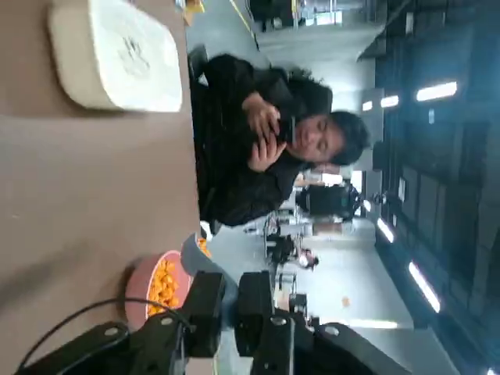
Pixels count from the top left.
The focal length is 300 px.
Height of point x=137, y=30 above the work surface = 6.6 cm.
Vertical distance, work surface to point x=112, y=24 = 6.4 cm.
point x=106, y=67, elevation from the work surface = 6.4 cm.
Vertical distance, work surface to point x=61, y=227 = 0.0 cm.
